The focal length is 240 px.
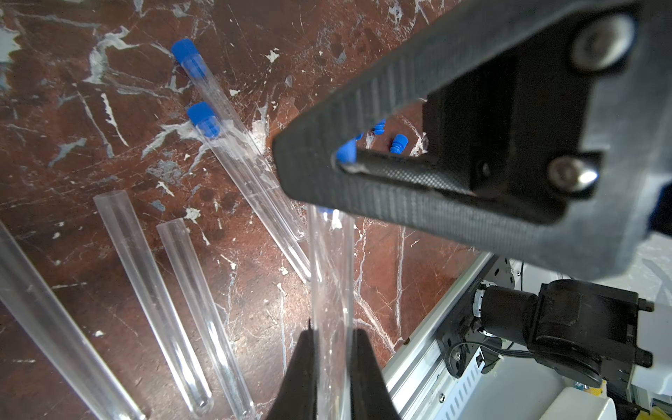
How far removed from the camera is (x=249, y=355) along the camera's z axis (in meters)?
0.184

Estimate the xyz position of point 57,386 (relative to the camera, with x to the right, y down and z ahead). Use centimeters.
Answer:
(-15.4, 9.2, 13.1)

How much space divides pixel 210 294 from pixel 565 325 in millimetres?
336

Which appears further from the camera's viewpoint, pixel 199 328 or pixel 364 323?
pixel 364 323

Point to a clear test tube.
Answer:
(331, 276)

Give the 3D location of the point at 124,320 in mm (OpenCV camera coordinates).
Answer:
(-131, 65, 147)

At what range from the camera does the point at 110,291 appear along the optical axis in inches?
5.67

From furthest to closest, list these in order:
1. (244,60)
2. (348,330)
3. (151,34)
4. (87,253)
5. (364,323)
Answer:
(364,323), (244,60), (151,34), (87,253), (348,330)

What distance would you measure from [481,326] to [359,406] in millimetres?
349

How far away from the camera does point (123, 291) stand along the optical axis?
0.147 meters

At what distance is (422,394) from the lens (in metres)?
0.283

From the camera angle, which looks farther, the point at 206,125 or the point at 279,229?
the point at 279,229

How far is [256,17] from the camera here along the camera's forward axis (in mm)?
201

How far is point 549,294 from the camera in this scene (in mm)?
269

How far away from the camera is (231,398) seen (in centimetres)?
17.6

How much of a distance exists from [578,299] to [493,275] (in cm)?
12.0

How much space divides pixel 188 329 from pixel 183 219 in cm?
7.2

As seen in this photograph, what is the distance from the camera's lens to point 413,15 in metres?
0.312
